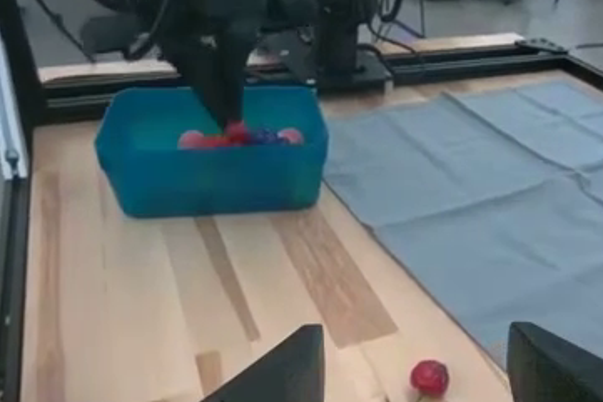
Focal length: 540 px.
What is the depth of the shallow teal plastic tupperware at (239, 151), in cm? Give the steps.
Physical size ≈ 17.7 cm
Edges: (97, 154), (326, 150)
Size in the image = sqrt((326 - 97)^2 + (154 - 150)^2) = 229 px
Distance from the camera = focal length * physical size / size in the image = 540 * 17.7 / 229 = 41.7 cm
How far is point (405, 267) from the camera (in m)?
0.427
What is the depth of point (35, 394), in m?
0.314
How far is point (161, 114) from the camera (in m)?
0.517
